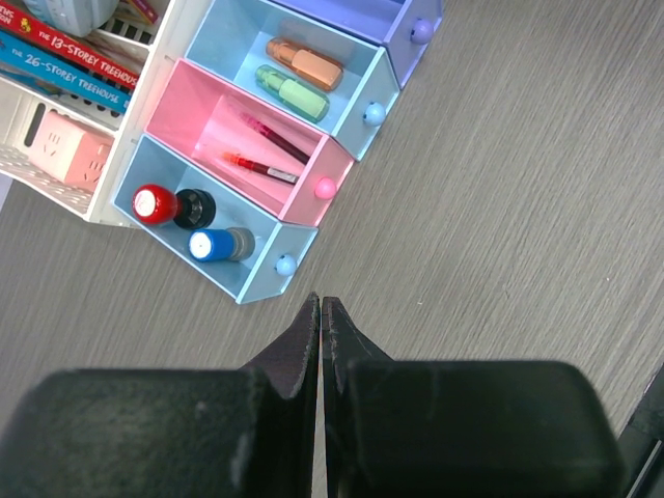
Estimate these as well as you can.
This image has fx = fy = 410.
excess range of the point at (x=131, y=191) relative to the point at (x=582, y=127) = 2.4 inches
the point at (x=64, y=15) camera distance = 12.7 inches
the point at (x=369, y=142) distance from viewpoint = 14.5 inches
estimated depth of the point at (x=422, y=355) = 13.7 inches
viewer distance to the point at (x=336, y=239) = 14.9 inches
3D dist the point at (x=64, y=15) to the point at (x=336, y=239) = 11.3 inches
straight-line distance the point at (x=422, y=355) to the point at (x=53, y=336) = 17.1 inches
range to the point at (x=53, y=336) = 19.1 inches
